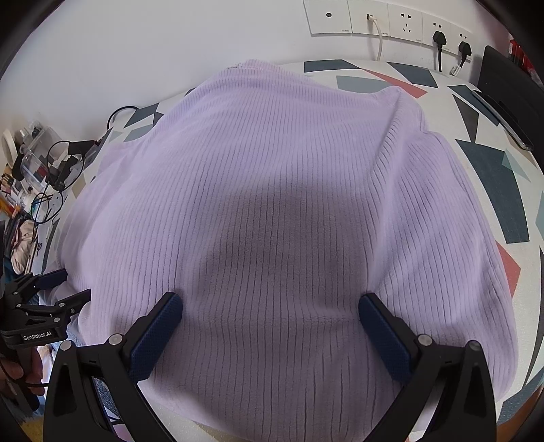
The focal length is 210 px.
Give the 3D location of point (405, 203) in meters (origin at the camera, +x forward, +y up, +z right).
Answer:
(0.109, 0.017, 0.084)

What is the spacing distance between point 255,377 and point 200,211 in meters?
0.095

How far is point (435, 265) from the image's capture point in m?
0.083

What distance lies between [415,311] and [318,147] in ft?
0.400

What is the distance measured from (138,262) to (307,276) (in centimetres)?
9.9

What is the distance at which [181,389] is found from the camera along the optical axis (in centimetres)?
7.4

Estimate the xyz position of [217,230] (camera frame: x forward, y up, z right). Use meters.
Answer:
(0.114, 0.001, -0.028)

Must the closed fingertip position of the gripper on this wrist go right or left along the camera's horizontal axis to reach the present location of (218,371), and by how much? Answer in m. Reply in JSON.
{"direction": "left", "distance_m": 0.025}

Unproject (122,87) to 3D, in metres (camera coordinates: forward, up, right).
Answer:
(0.355, 0.388, -0.394)

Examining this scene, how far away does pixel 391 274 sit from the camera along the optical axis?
0.315ft

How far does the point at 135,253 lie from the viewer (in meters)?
0.111

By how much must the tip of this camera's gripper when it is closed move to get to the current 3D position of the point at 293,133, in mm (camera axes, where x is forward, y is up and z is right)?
(21, 113, 19)

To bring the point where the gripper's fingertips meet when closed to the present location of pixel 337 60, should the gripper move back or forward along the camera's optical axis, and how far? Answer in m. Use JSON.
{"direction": "forward", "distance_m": 0.176}

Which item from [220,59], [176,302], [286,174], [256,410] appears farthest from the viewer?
[220,59]

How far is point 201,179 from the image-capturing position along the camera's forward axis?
0.129m

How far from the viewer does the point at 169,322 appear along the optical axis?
0.090m

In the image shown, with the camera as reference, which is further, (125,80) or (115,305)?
(125,80)

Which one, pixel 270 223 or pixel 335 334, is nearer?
pixel 335 334

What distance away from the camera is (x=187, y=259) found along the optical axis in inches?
4.35

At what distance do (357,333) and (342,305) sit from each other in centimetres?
1.6

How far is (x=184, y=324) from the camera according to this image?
0.317 ft

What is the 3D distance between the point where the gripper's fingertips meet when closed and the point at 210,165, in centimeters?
9.1

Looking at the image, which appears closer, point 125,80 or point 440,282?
point 440,282

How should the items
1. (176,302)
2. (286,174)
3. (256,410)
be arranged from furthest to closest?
1. (286,174)
2. (176,302)
3. (256,410)

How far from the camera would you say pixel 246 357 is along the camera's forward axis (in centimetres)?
8.5

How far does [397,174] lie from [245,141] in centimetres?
11.3

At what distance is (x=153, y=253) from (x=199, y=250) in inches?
1.23
